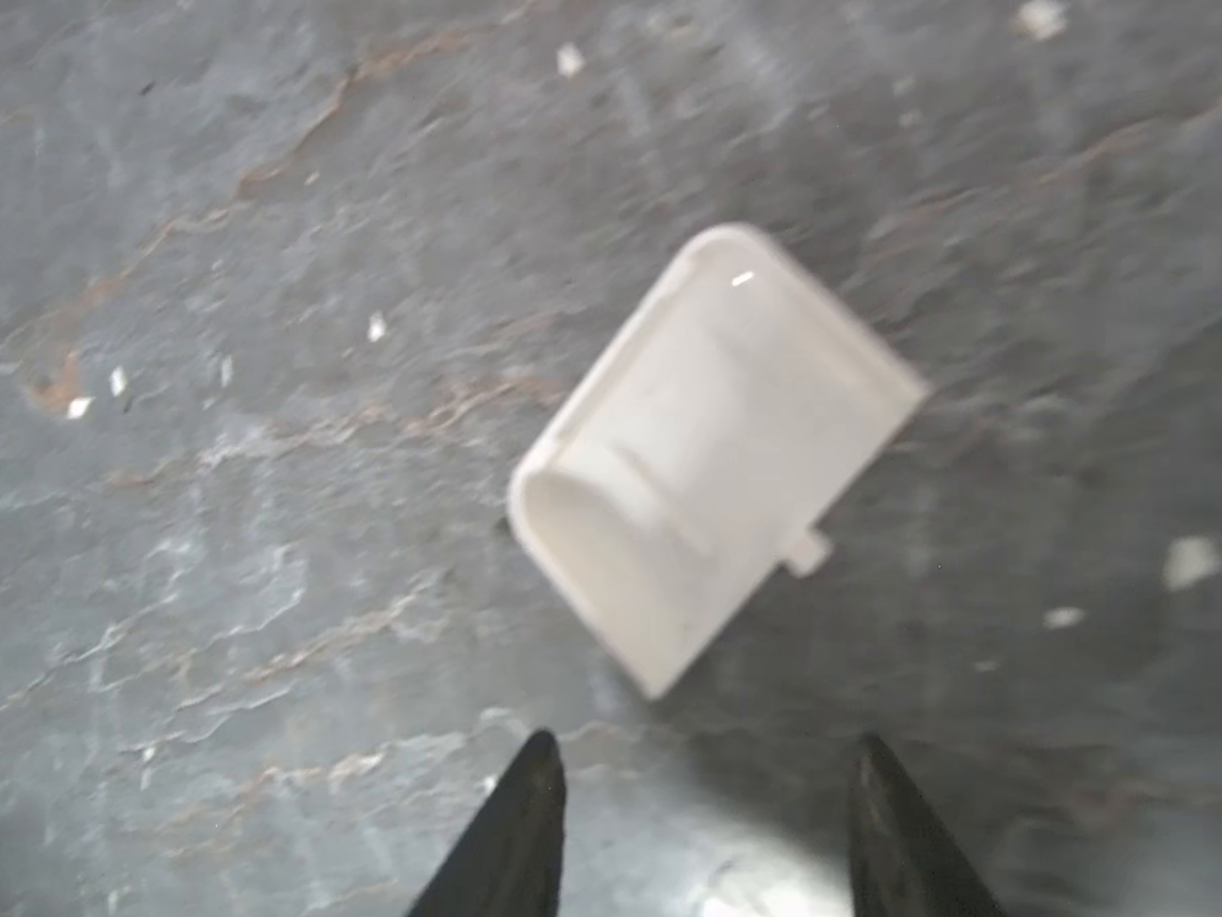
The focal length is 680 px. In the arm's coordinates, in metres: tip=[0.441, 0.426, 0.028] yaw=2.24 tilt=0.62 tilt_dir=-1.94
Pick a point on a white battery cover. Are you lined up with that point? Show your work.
White battery cover: at (714, 451)
Where the gripper would land if lowered vertically: (726, 730)
Gap right in the image ≈ -0.002 m
Gap up in the image ≈ 0.040 m
Image right, in the arm's axes = (cos(yaw), sin(yaw)) = (cos(2.24), sin(2.24)) = (-0.620, 0.784)
Image up, in the arm's axes = (-sin(yaw), cos(yaw)) = (-0.784, -0.620)
Move = gap right × image right + gap up × image up = -0.002 × (-0.620, 0.784) + 0.040 × (-0.784, -0.620) = (-0.030, -0.026) m
Target = tip + move = (0.441, 0.426) + (-0.030, -0.026) = (0.411, 0.400) m
Length of the move = √((-0.030)² + (-0.026)²) = 0.040 m
Lined up (within 0.02 m)? 0.040 ≥ 0.02, so no
